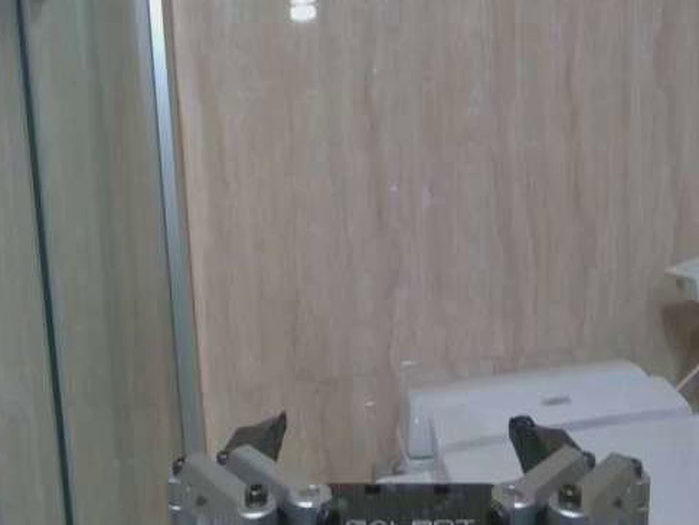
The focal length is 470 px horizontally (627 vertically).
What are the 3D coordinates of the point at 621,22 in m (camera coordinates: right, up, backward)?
(0.577, 0.383, -0.966)

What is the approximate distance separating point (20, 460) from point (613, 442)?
68.5cm

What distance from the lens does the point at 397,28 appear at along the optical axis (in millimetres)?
943

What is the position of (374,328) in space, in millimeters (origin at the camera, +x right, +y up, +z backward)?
(46, -97, -924)

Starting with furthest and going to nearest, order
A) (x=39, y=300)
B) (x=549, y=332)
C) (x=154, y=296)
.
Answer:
1. (x=549, y=332)
2. (x=154, y=296)
3. (x=39, y=300)

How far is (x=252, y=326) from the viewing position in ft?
3.007

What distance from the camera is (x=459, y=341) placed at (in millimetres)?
932

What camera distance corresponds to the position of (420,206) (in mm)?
935

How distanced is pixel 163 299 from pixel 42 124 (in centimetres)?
36.9

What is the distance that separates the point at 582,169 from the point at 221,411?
82.1 centimetres

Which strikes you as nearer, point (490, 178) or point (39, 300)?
point (39, 300)

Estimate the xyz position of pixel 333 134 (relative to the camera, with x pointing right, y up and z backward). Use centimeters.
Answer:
(-3.3, 18.8, -93.3)

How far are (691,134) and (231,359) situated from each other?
3.374 feet

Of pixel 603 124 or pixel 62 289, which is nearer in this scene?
pixel 62 289

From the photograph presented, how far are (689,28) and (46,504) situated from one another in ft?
4.195

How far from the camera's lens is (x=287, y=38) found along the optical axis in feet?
3.065

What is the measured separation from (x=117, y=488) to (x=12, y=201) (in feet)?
1.109

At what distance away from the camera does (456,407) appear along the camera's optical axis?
2.365ft

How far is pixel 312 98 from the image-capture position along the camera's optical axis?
3.061 ft

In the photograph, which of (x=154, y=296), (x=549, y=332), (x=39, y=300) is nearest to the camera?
(x=39, y=300)

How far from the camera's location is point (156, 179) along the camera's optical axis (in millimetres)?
867

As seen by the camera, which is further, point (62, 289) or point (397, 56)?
point (397, 56)

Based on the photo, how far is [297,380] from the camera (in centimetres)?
91.6
